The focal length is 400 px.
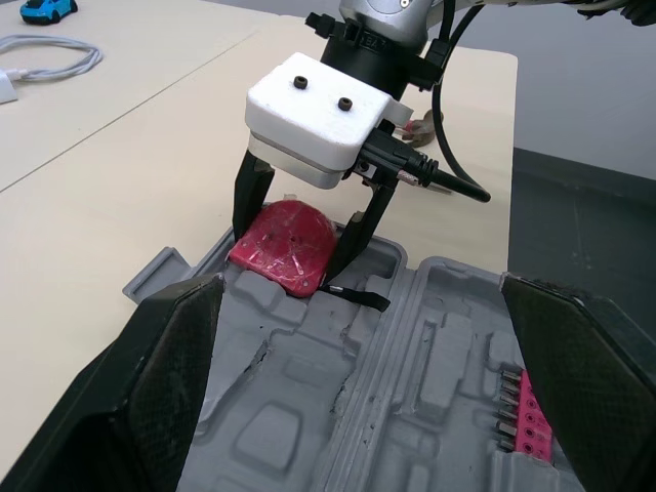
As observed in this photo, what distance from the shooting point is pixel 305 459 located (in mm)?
188

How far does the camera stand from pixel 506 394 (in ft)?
0.703

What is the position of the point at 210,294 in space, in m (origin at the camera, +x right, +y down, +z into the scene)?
(-0.027, 0.011, 0.090)

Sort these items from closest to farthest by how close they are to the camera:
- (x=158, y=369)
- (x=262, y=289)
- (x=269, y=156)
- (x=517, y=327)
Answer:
(x=158, y=369) < (x=517, y=327) < (x=269, y=156) < (x=262, y=289)

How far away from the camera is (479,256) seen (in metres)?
0.305

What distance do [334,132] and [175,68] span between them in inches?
17.41

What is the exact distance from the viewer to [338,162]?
0.160 meters

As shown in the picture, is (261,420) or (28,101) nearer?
(261,420)

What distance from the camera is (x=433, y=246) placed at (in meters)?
0.309

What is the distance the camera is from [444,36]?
21.3cm

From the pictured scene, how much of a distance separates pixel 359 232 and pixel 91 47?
1.619 feet

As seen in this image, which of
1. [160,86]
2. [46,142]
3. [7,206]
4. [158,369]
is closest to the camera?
[158,369]

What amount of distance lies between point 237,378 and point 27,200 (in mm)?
245

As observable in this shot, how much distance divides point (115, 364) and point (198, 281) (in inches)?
1.24

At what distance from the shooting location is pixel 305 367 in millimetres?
223

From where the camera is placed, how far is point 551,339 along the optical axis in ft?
0.261

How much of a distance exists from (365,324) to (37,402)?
177 mm

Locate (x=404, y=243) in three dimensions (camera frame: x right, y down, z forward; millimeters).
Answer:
(55, -3, 309)

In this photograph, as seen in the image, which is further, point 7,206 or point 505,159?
point 505,159

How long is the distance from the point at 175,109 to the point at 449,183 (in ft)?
1.137

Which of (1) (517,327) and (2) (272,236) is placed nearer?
(1) (517,327)

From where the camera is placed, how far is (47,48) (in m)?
0.513

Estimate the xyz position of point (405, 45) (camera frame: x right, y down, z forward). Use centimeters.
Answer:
(3.6, -10.0, 19.7)
